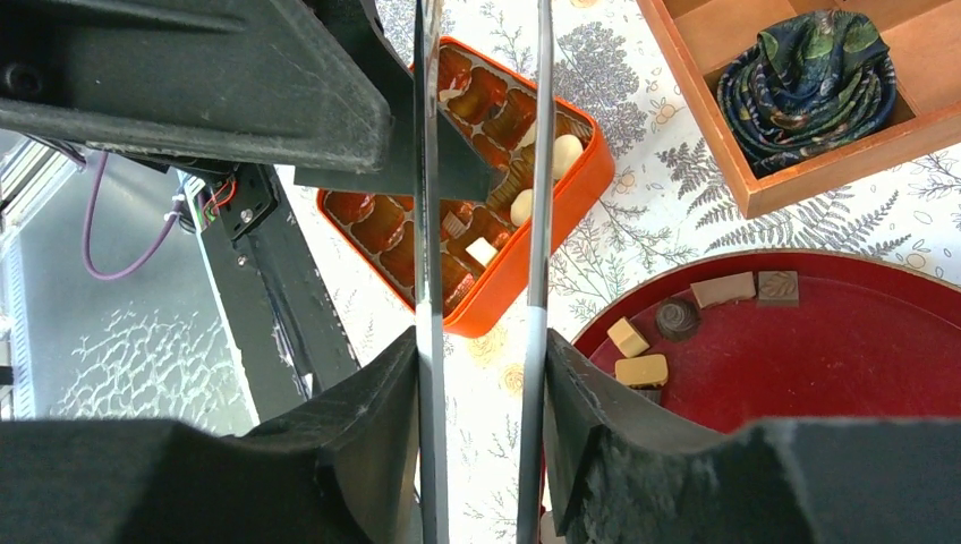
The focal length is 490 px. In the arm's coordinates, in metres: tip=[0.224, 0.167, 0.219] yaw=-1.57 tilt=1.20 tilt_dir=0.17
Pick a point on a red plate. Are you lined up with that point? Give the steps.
Red plate: at (856, 354)
Where the gripper would land, going straight down: (482, 337)
Error right in the image ≈ 0.138 m
Error up in the image ≈ 0.012 m (as if seen from straight overhead; perspective puts the point's pixel below the landing spot)
Image right, in the arm's axes = (cos(yaw), sin(yaw)) = (cos(-1.57), sin(-1.57)) = (0.001, -1.000)
Image up, in the arm's axes = (-sin(yaw), cos(yaw)) = (1.000, 0.001)
Move = error right × image right + error up × image up = 0.138 × (0.001, -1.000) + 0.012 × (1.000, 0.001) = (0.012, -0.138) m
New position = tip + move = (0.224, 0.167) + (0.012, -0.138) = (0.236, 0.029) m
Distance to move = √(0.012² + (-0.138)²) = 0.139 m
Lined up (within 0.02 m)? 0.139 ≥ 0.02, so no
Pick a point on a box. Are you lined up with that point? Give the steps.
Box: at (705, 31)
Where the gripper would land, going straight down: (482, 337)
Error right in the image ≈ 0.089 m
Error up in the image ≈ 0.255 m
Image right, in the arm's axes = (cos(yaw), sin(yaw)) = (cos(-1.57), sin(-1.57)) = (0.001, -1.000)
Image up, in the arm's axes = (-sin(yaw), cos(yaw)) = (1.000, 0.001)
Move = error right × image right + error up × image up = 0.089 × (0.001, -1.000) + 0.255 × (1.000, 0.001) = (0.255, -0.089) m
New position = tip + move = (0.224, 0.167) + (0.255, -0.089) = (0.479, 0.078) m
Distance to move = √(0.255² + (-0.089)²) = 0.270 m
Lined up (within 0.02 m)? 0.270 ≥ 0.02, so no
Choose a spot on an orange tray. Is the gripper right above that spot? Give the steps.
Orange tray: at (492, 112)
Where the gripper would land, going straight down: (482, 337)
Error right in the image ≈ -0.077 m (as if seen from straight overhead; perspective puts the point's pixel right of the landing spot)
Error up in the image ≈ 0.220 m
Image right, in the arm's axes = (cos(yaw), sin(yaw)) = (cos(-1.57), sin(-1.57)) = (0.001, -1.000)
Image up, in the arm's axes = (-sin(yaw), cos(yaw)) = (1.000, 0.001)
Move = error right × image right + error up × image up = -0.077 × (0.001, -1.000) + 0.220 × (1.000, 0.001) = (0.220, 0.077) m
New position = tip + move = (0.224, 0.167) + (0.220, 0.077) = (0.444, 0.244) m
Distance to move = √(0.220² + 0.077²) = 0.233 m
Lined up (within 0.02 m)? 0.233 ≥ 0.02, so no
